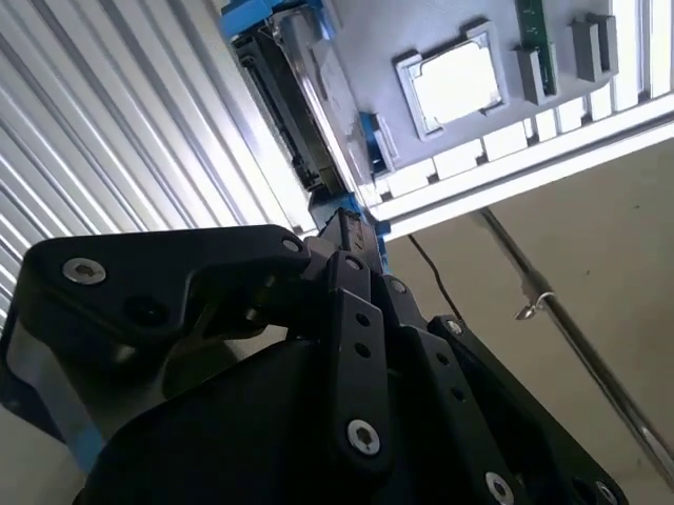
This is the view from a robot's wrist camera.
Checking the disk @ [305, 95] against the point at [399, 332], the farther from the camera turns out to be the disk @ [305, 95].
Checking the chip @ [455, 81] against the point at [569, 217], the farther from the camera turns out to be the point at [569, 217].
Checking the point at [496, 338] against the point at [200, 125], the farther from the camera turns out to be the point at [496, 338].
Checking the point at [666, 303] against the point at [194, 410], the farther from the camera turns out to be the point at [666, 303].
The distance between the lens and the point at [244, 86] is 11.7 inches.
